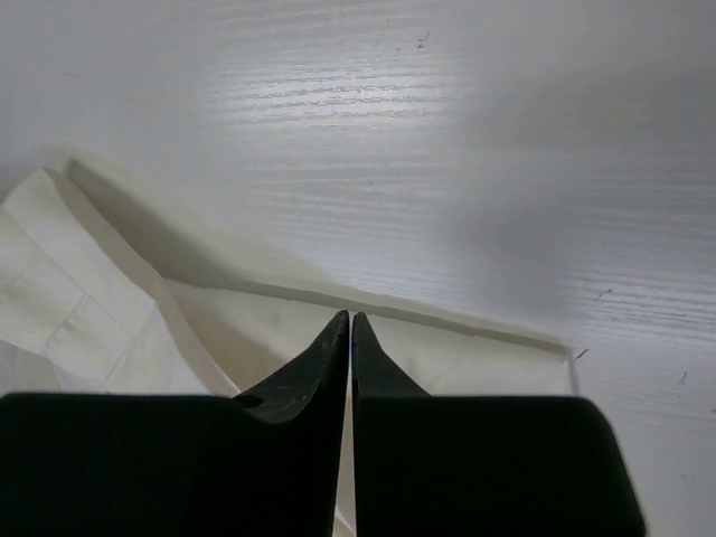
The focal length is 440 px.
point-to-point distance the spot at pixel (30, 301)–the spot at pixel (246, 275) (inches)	4.9
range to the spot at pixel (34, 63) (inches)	9.5
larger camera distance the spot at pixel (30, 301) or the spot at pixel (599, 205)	spot at pixel (30, 301)
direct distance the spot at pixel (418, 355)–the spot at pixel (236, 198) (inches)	5.1
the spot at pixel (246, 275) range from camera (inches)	10.3
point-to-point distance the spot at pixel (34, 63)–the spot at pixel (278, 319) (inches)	7.7
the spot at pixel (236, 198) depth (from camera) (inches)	9.5
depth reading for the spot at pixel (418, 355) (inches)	9.1
